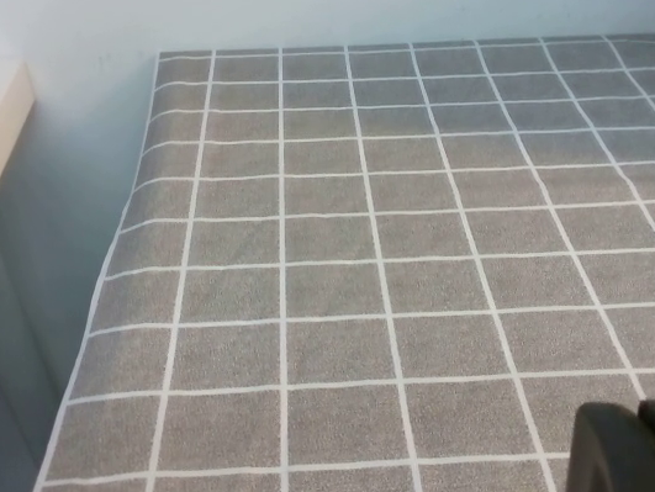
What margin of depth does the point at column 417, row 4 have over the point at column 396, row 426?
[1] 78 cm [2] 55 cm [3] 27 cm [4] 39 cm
[3]
